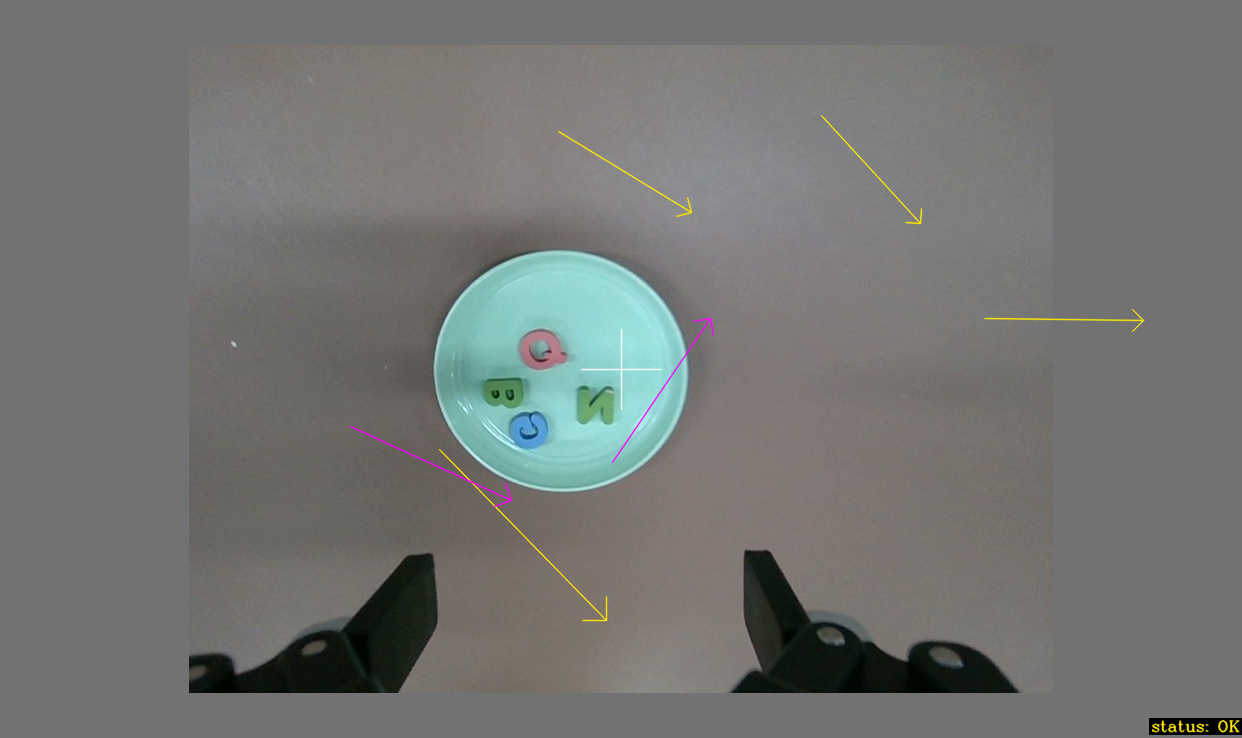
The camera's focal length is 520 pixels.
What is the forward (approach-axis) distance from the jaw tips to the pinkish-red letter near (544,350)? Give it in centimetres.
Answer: 26.7cm.
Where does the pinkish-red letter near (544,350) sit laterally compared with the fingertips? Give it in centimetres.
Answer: 5.1cm to the left.
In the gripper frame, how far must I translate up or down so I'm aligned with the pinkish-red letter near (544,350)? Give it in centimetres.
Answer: 4.6cm up.
